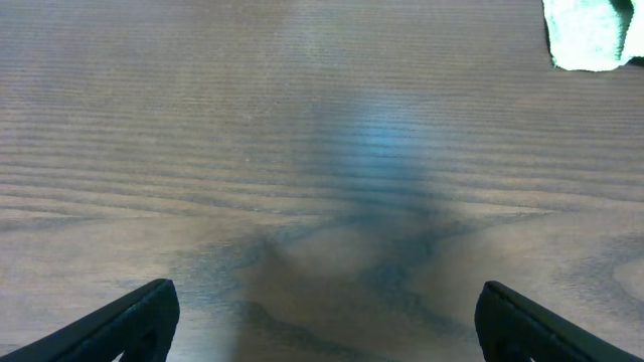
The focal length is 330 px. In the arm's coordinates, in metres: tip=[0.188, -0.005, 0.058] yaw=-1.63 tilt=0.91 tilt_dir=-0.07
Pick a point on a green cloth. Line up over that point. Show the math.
Green cloth: at (596, 26)
Going straight down, the gripper lands at: (319, 314)
Error right in the image ~ 0.208 m
Error up in the image ~ 0.206 m
Image right, in the arm's axes = (cos(yaw), sin(yaw)) = (cos(-1.63), sin(-1.63)) = (-0.059, -0.998)
Image up, in the arm's axes = (-sin(yaw), cos(yaw)) = (0.998, -0.059)
Move = error right * image right + error up * image up = 0.208 * (-0.059, -0.998) + 0.206 * (0.998, -0.059) = (0.193, -0.220) m
Goal = tip + move = (0.188, -0.005) + (0.193, -0.220) = (0.381, -0.225) m
Length of the move = sqrt(0.193**2 + (-0.220)**2) = 0.293 m
Lined up before moving (within 0.02 m)? 0.293 >= 0.02, so no
